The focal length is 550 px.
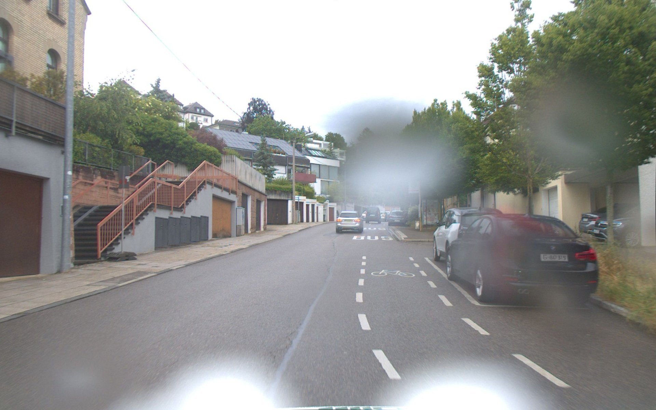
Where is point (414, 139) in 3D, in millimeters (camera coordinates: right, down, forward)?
(5816, -4208, 39316)

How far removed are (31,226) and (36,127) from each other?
2.27 meters

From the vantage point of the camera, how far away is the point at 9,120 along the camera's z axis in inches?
468

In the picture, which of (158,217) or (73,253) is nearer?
(73,253)

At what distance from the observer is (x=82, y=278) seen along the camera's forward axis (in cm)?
1216

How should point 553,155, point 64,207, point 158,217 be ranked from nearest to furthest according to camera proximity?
point 553,155 < point 64,207 < point 158,217

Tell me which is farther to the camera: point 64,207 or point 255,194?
point 255,194

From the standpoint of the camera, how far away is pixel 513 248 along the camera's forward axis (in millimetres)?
8657

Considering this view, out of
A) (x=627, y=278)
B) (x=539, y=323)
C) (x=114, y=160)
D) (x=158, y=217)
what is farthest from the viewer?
(x=114, y=160)

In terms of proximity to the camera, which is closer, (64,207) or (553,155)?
(553,155)

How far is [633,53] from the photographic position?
33.0 feet

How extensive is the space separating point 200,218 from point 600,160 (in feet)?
62.8

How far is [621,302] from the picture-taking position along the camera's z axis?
341 inches

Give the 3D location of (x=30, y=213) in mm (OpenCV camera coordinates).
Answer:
(-7185, 263, 13103)

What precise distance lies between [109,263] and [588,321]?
40.3 ft

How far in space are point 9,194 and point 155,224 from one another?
7.37m

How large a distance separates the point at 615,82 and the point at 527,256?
3920 millimetres

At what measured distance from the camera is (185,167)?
105 ft

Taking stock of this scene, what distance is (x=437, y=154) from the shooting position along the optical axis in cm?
3219

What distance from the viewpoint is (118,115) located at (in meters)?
22.9

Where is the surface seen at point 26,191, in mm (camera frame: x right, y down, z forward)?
(-7194, -237, 12939)

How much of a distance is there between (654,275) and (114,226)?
13928 mm

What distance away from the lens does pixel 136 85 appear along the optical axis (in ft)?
77.0
